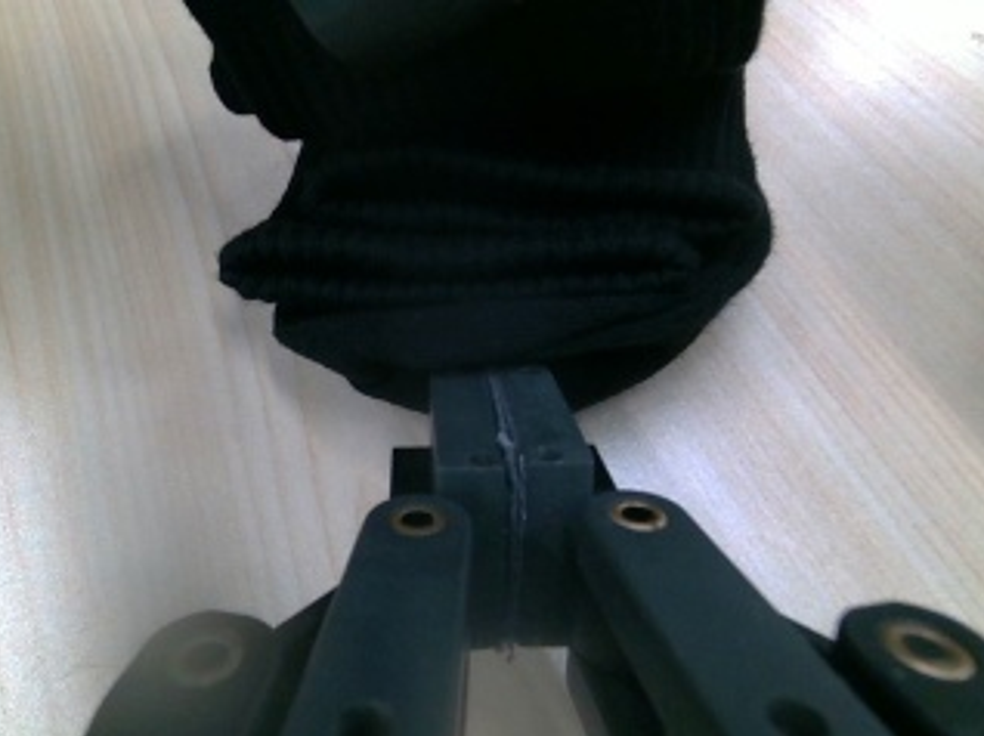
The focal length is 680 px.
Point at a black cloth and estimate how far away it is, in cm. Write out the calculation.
Location: (515, 224)
Edges: (280, 204), (765, 204)
Span in pixels = 765 - 280 = 485 px
Real span ≈ 7.0 cm
Distance from the camera = focal length * real span / span in pixels = 680 * 7.0 / 485 = 9.8 cm
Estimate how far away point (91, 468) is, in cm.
12.0
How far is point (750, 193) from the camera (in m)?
0.10
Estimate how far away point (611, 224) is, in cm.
10.5
